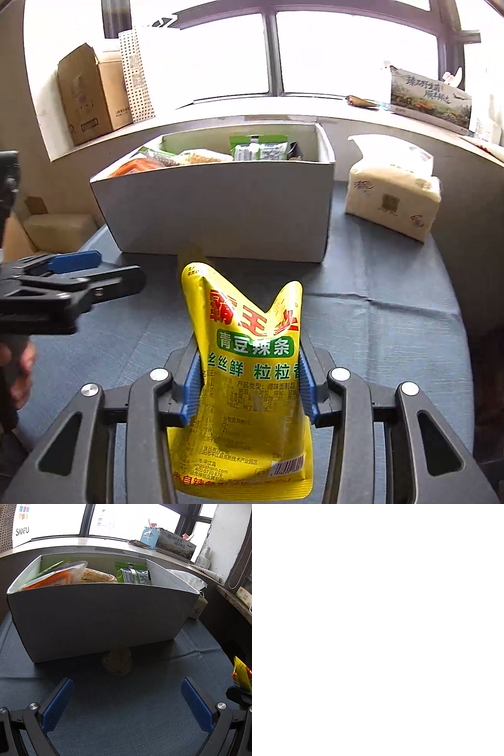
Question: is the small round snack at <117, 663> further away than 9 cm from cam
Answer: yes

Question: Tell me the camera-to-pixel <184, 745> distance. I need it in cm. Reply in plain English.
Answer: About 11.5 cm from the camera.

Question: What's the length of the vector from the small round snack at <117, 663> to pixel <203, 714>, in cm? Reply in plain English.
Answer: 15.4 cm

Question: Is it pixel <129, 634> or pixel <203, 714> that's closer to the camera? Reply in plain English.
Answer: Pixel <203, 714> is nearer the lens.

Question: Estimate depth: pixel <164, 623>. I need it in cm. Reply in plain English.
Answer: The depth is 22.2 cm.

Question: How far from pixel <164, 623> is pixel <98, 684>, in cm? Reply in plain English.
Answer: Somewhere around 14.8 cm.

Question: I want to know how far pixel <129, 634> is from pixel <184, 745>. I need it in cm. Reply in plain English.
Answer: It comes to 19.5 cm.

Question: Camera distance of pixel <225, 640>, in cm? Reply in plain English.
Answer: Roughly 102.7 cm from the viewpoint.

